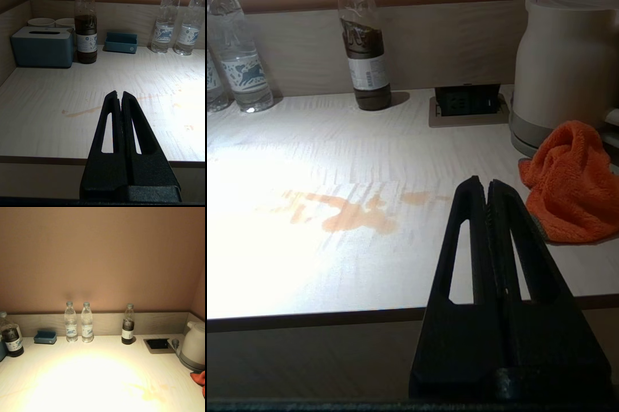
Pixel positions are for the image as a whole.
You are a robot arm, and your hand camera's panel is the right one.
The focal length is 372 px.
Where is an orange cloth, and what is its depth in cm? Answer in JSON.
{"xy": [578, 188], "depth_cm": 33.9}
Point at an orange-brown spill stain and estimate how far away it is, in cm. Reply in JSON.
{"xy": [349, 212], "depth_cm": 41.4}
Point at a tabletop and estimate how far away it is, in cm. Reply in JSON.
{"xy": [264, 269], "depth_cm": 35.1}
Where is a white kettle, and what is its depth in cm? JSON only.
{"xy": [572, 68], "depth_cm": 38.5}
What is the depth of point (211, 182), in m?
0.47
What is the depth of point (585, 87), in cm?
39.1
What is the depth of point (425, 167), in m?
0.48
